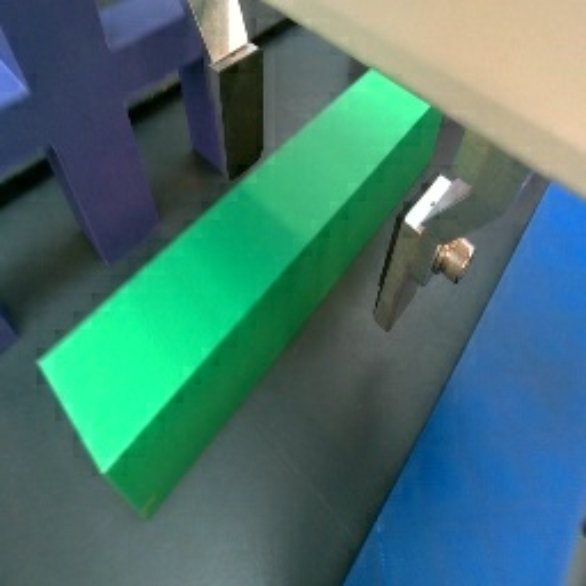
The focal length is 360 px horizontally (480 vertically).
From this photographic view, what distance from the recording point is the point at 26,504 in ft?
0.394

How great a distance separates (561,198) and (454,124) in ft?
0.346

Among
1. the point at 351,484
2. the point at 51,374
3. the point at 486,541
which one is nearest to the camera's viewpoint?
the point at 486,541

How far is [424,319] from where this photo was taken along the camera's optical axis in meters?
0.156

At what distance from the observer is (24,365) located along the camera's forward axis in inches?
5.74

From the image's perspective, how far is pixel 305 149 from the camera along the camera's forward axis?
153mm

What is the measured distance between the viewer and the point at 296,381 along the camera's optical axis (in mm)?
142

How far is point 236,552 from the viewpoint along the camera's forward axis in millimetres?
113

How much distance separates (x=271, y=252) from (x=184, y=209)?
8.5 centimetres

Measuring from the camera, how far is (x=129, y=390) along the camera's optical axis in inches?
3.96

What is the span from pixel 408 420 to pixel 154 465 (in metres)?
0.090

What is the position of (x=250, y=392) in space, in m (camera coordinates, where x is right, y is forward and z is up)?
(-0.014, 0.140, -0.028)

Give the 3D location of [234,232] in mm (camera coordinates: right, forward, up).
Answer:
(-19, 130, 17)

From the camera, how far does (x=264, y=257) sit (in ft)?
0.406

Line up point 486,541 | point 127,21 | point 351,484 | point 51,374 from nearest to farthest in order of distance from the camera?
point 486,541 → point 51,374 → point 351,484 → point 127,21

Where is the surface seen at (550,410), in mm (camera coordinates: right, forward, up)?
(71, 96, -23)

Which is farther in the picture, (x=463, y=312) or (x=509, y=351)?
(x=463, y=312)

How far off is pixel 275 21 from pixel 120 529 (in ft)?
0.911

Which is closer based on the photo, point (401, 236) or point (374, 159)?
point (401, 236)

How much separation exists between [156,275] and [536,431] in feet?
0.383

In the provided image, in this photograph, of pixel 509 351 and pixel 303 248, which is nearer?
pixel 509 351

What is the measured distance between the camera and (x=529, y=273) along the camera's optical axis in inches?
4.69

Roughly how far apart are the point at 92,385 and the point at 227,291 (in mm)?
44
